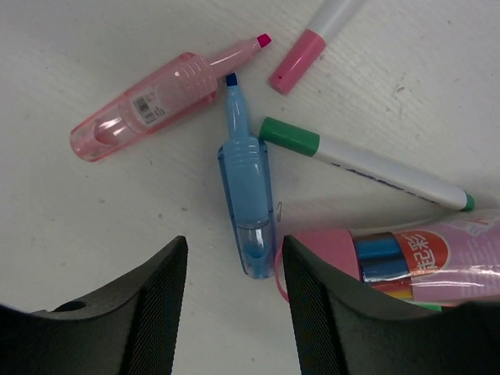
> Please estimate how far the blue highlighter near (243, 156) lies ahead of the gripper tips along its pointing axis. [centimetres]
4.3
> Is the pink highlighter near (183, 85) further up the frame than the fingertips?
Yep
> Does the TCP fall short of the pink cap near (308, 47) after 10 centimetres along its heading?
Nope
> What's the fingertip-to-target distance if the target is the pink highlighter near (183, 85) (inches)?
3.0
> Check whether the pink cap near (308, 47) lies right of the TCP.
Yep
